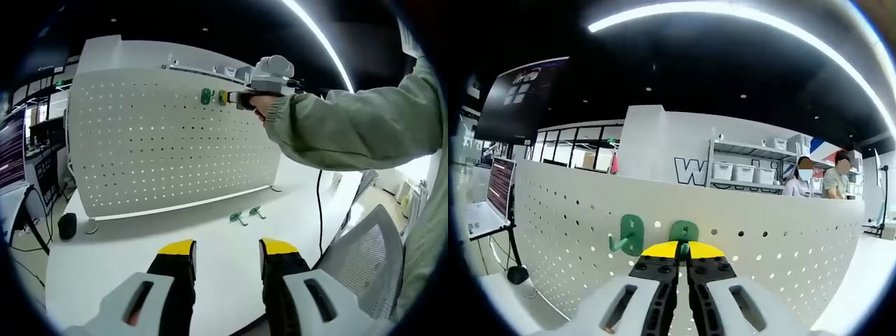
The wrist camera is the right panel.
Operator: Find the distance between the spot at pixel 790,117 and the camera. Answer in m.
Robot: The spot at pixel 790,117 sits about 2.213 meters away.
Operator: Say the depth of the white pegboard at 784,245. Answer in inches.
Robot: 4.3 inches.
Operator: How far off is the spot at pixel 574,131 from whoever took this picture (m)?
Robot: It's about 3.553 meters away.
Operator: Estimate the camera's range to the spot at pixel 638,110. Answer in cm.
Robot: I'd say 267.9 centimeters.
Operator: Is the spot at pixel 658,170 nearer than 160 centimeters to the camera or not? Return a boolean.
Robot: false
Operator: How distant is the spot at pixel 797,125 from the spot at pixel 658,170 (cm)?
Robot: Roughly 308.1 centimeters.
